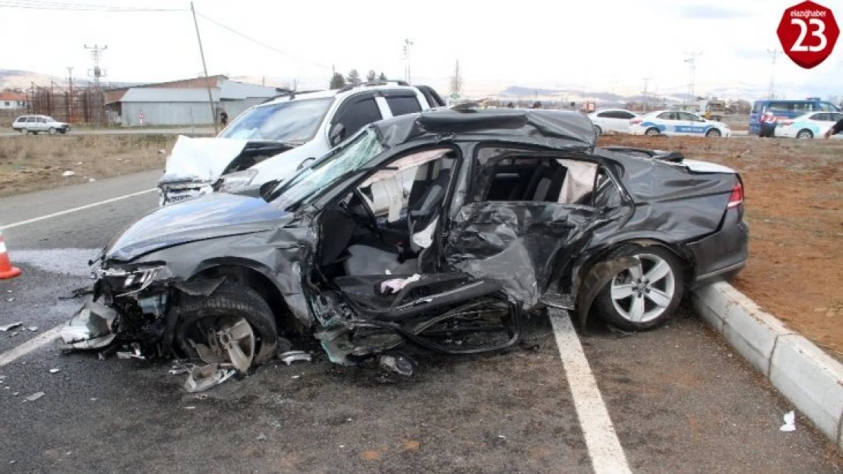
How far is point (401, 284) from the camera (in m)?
4.316
